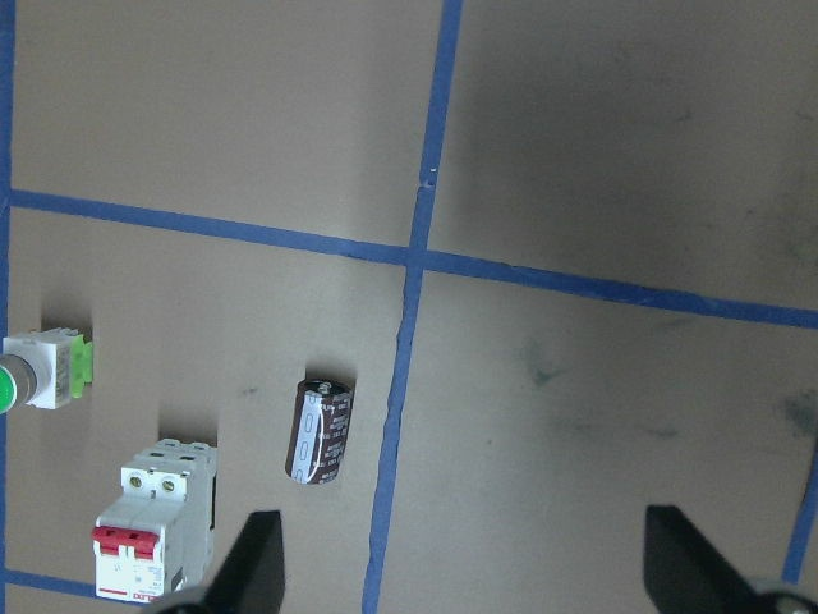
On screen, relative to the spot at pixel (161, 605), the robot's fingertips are higher.
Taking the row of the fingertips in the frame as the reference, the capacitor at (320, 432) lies above it.
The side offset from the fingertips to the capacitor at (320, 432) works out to 6.2 centimetres left.
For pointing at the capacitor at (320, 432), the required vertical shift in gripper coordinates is down.
